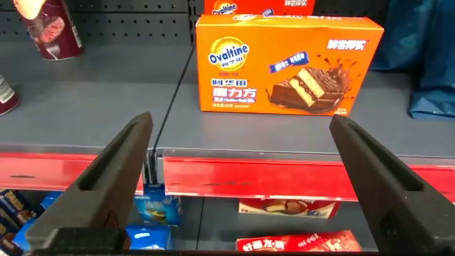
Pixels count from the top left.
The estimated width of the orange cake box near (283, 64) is 0.107 meters.
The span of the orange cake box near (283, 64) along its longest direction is 0.180 meters.
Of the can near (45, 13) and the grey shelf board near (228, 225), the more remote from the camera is the grey shelf board.
